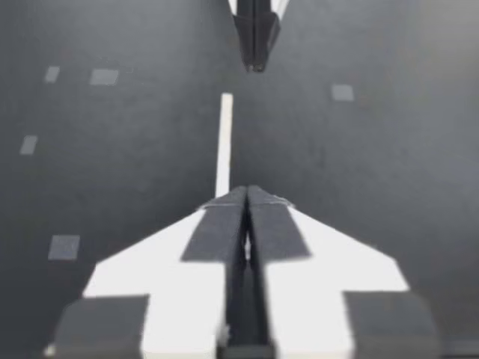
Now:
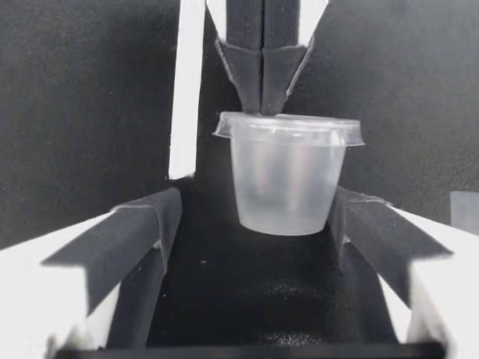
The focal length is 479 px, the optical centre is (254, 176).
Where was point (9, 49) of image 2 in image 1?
[139, 185]
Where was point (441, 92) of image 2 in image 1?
[343, 200]
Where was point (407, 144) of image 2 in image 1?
[328, 223]
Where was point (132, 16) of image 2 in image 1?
[195, 171]
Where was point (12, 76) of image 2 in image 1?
[140, 197]
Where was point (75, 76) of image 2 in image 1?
[169, 196]
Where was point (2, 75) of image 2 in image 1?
[136, 196]
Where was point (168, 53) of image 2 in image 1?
[212, 186]
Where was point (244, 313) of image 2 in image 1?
[252, 300]
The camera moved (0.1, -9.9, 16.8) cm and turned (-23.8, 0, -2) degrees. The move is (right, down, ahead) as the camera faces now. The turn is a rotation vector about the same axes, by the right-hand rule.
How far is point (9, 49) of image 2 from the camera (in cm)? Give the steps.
Match in image 1: (139, 185)
Lens distortion: small
Without the rotation = (139, 185) rotated by (23.8, 0, 2) degrees = (133, -29)
Shift in x = 133 − 9 = 124 px
Pixels from centre = 133 − 254 = -121 px
Depth = (focal length × move right − pixels from centre × move ahead) / shift = (479 × 0.1 − (-121) × 16.8) / 124 = (47.9 − (-2032.8)) / 124 = 2080.7 / 124 = 16.8 cm
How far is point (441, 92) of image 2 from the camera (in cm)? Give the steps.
Match in image 1: (343, 200)
Lens distortion: small
Without the rotation = (343, 200) rotated by (23.8, 0, 2) degrees = (352, -4)
Shift in y = -4 − 92 = -96 px
Pixels from centre = -4 − 176 = -180 px
Depth = (focal length × move down − pixels from centre × move ahead) / shift = (479 × (-9.9) − (-180) × 16.8) / (-96) = (-4742.1 − (-3024)) / (-96) = -1718.1 / (-96) = 17.9 cm
